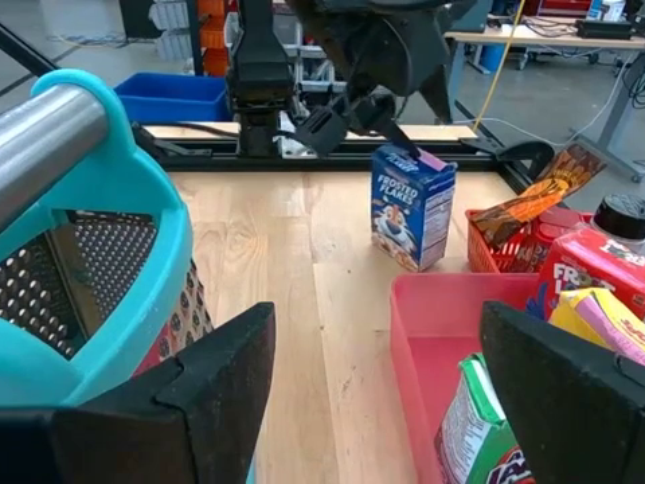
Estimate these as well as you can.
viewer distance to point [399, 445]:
30.5 centimetres
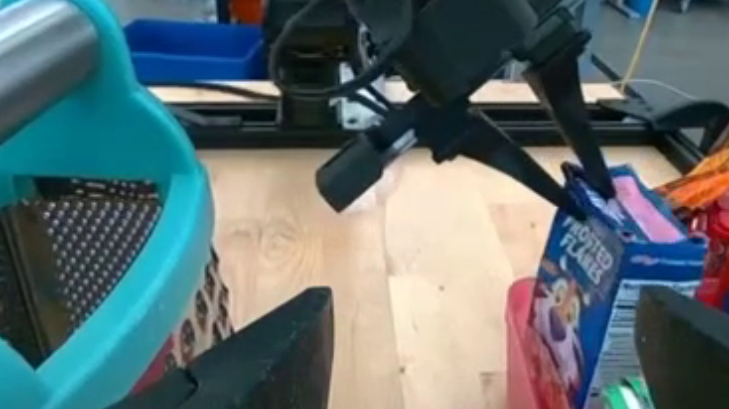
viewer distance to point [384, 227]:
52.6 centimetres
